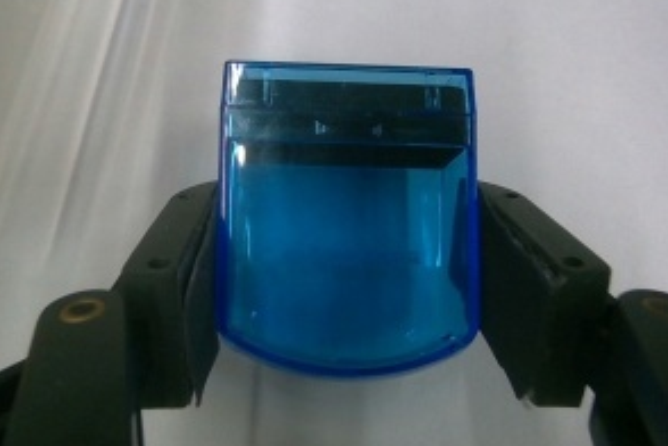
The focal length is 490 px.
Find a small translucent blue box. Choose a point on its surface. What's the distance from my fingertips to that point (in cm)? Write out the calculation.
Where the fingertips would meet: pixel (337, 221), depth ≈ 11.4 cm
Small translucent blue box: pixel (346, 276), depth ≈ 8.1 cm
Ahead = object depth − fingertip depth = 8.1 − 11.4 = -3.3 cm
Right of the fingertips ≈ -0.1 cm
Down from the fingertips ≈ 0.7 cm
Total distance = √(ahead² + right² + down²) = √((-3.3)² + (-0.1)² + 0.7²) = 3.4 cm
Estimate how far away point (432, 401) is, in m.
0.112
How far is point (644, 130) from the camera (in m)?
0.137
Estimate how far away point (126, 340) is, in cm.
6.0
